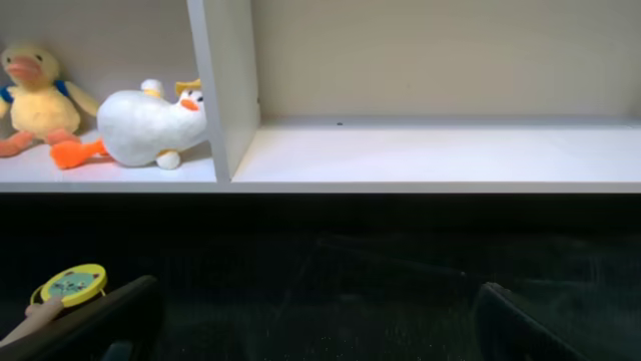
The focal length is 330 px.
Is the small yellow rattle drum higher or lower than the gripper's aim point in the wrist camera, and by what distance (mm)? down: 145 millimetres
how much do we shift the wrist sideways to center the fingers on the small yellow rattle drum
(Unit: mm) left: 219 millimetres
